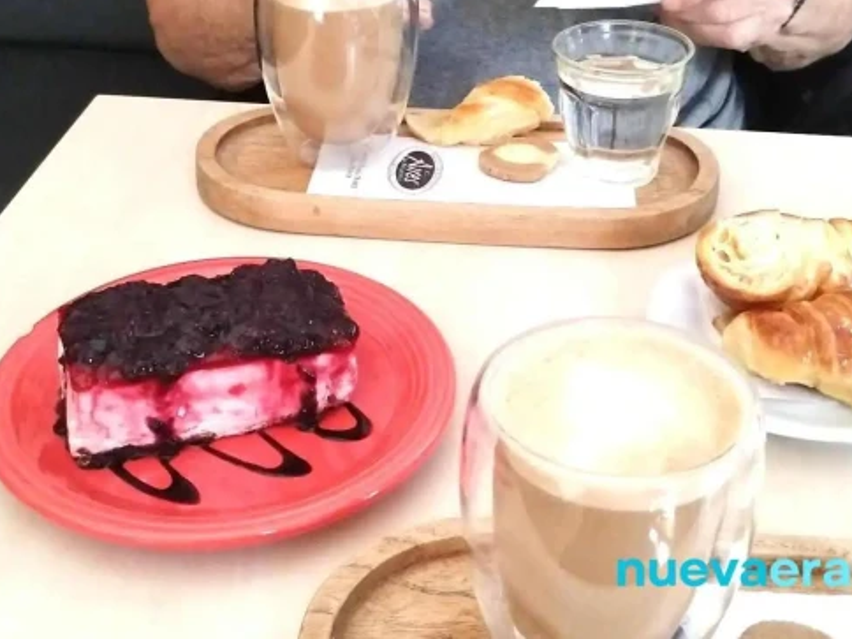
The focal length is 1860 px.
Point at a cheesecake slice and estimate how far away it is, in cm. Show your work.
Pixel: (203, 359)
Edge pixels: (62, 391), (358, 328)
Apparent size = √((358 − 62)² + (391 − 328)²) = 303 px
True size ≈ 12.6 cm
Distance = focal length × true size / apparent size = 1860 × 12.6 / 303 = 77.3 cm
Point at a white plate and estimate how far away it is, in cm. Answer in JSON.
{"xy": [819, 409], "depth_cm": 79.5}
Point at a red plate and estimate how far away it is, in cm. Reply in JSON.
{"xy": [226, 486], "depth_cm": 75.8}
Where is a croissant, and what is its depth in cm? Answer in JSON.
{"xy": [793, 254], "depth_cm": 83.9}
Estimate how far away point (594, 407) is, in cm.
64.3
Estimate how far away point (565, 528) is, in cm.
62.6
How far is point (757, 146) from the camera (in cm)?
107.4
